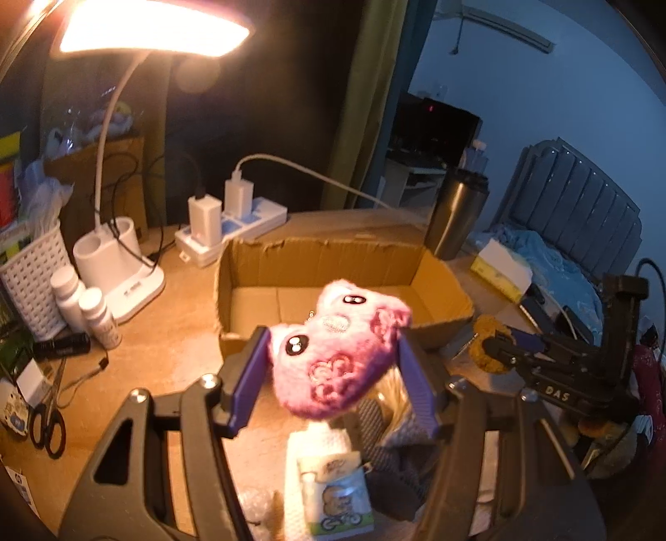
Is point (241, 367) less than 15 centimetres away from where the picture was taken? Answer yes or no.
yes
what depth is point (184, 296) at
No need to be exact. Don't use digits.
twenty-seven centimetres
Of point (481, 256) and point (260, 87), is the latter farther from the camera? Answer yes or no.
yes
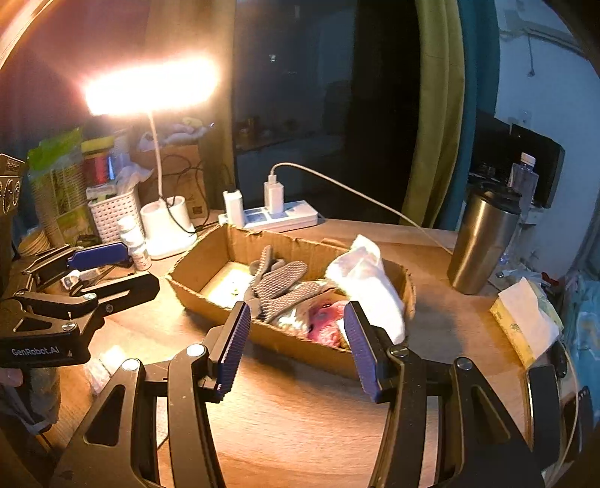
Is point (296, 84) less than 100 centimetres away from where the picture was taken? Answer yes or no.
yes
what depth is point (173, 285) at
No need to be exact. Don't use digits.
twenty-four centimetres
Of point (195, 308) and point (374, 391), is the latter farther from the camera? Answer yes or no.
no
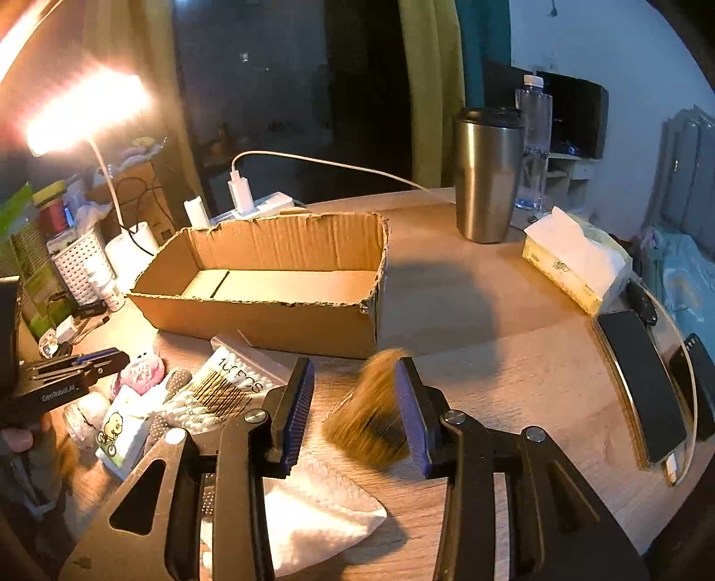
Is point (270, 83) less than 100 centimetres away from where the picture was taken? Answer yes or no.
yes
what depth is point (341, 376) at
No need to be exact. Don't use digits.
twenty-one centimetres
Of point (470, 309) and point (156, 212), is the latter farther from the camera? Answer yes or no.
yes
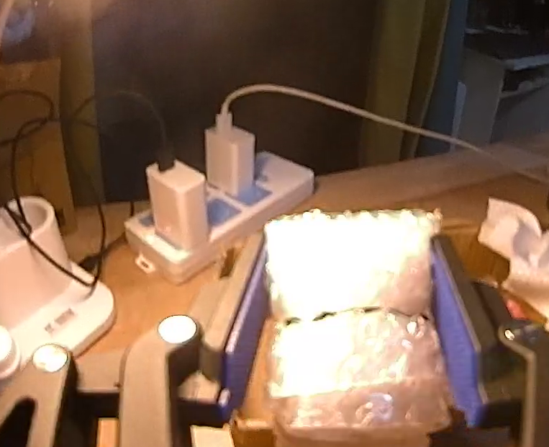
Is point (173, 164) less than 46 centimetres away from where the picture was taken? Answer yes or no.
yes
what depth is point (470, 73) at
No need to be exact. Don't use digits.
one hundred eleven centimetres
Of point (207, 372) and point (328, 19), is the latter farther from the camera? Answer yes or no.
yes
